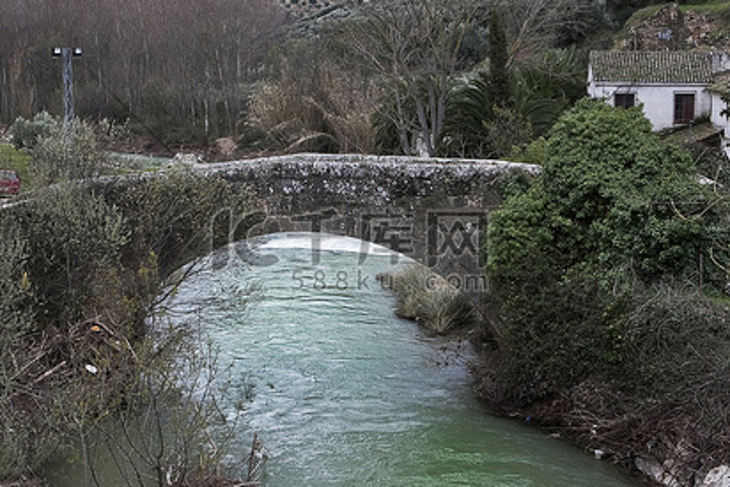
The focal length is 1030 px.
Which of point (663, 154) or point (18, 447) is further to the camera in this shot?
point (663, 154)

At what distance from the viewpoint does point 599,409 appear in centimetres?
1337

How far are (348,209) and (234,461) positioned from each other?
511 centimetres

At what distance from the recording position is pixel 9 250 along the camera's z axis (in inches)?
372

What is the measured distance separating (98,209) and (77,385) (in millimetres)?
3733

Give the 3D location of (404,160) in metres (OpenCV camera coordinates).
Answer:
(0.63, -1.33, 16.36)

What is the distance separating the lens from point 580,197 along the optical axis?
1445 cm

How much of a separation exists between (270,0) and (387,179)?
2010 inches

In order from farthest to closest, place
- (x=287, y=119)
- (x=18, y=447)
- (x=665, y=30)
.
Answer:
(x=665, y=30) > (x=287, y=119) > (x=18, y=447)

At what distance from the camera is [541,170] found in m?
15.7

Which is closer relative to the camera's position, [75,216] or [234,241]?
[75,216]

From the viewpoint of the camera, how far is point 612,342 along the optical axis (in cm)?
1341

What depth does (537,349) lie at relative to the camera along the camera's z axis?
14075mm

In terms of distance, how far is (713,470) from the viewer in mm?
11476

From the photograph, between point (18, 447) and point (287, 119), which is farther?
point (287, 119)

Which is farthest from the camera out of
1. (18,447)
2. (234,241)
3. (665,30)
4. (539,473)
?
(665,30)

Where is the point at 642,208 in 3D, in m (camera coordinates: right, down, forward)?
(3.71, -0.48, 13.82)

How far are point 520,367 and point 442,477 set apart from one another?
8.31 feet

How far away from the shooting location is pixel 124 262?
14.8 metres

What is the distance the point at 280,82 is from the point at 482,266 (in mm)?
17266

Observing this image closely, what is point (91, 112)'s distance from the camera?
51326 millimetres

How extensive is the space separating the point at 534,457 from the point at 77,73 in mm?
46042

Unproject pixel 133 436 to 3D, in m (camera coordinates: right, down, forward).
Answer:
(-2.70, 2.26, 11.94)
